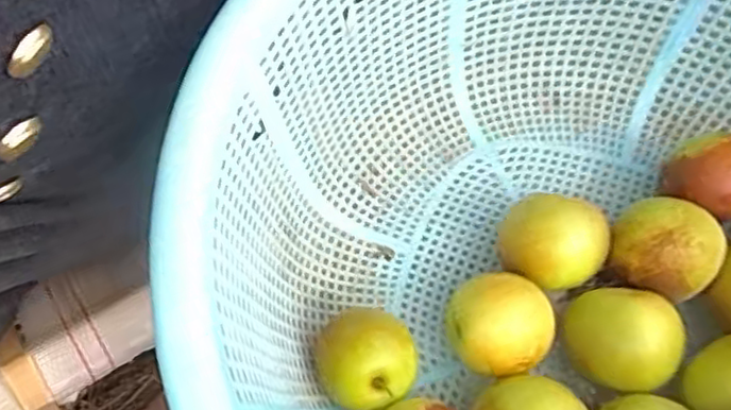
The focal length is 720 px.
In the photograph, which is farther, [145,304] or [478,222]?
[145,304]

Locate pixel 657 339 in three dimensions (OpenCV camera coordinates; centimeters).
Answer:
(8.7, 4.2, 23.4)

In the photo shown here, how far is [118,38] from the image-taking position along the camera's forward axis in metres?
0.218

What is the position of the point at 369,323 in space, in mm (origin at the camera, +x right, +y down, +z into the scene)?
(0, 38, 230)

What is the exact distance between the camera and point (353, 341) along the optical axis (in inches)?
8.96

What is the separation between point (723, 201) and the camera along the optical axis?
26.4cm

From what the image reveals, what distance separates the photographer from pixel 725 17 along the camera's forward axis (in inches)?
11.28

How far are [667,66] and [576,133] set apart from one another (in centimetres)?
4.0

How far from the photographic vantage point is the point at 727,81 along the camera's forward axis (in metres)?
0.297

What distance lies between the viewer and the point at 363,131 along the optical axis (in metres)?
0.277

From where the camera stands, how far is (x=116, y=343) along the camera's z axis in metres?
0.390

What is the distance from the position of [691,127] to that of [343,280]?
0.149m

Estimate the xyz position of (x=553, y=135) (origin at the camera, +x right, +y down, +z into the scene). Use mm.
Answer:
(71, -26, 300)

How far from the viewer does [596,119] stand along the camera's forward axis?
0.304m

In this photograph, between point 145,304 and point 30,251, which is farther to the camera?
point 145,304

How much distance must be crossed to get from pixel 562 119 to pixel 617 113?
0.070 feet

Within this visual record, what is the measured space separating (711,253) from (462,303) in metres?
0.078

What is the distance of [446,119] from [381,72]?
0.040 m

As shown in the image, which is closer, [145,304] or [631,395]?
[631,395]

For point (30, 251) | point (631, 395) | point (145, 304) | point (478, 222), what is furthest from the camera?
point (145, 304)

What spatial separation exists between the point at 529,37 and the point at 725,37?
6.7 centimetres

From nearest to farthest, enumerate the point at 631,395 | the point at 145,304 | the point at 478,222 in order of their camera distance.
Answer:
the point at 631,395 < the point at 478,222 < the point at 145,304

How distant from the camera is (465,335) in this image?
0.238 meters
